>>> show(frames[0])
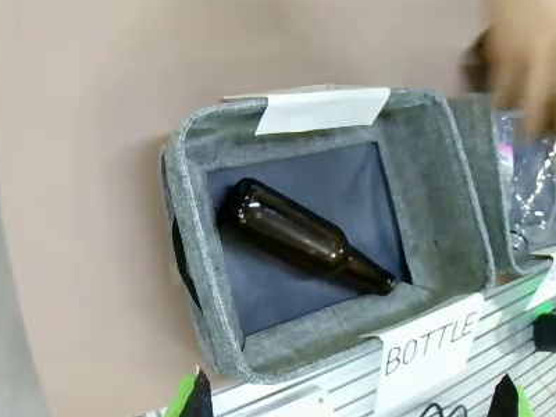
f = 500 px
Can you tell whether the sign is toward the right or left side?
right
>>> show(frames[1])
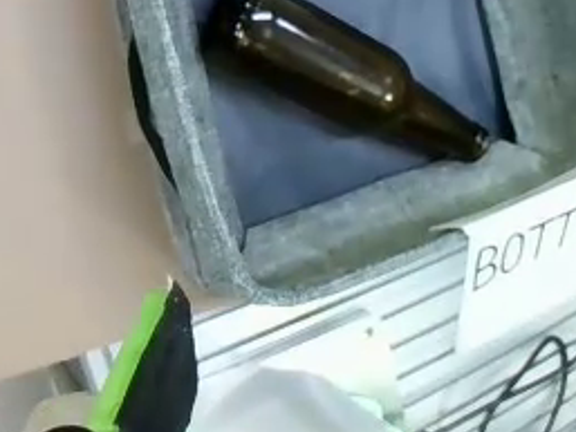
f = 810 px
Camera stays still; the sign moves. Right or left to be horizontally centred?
left
